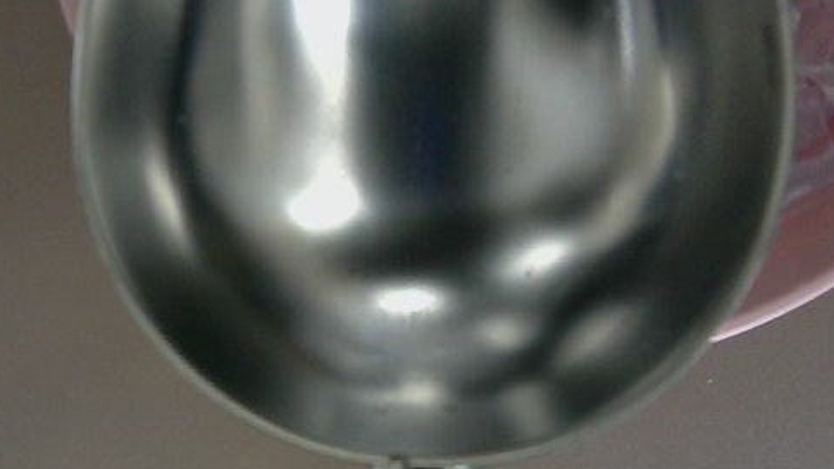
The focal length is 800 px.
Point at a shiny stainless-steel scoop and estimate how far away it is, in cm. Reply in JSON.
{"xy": [435, 187], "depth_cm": 12.1}
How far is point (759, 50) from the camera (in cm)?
11.1
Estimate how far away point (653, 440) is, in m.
0.258
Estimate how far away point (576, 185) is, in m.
0.118
